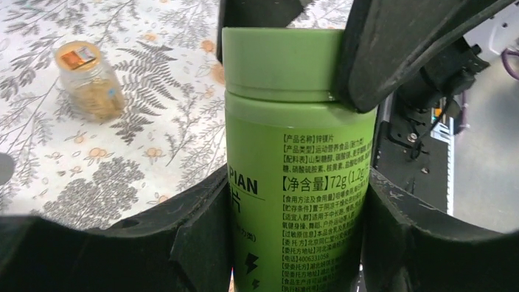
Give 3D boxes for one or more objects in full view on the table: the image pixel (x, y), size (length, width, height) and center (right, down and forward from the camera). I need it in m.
- clear plastic jar: [93, 89]; [0.047, 0.044, 0.096]; [-0.179, -0.063, 0.370] m

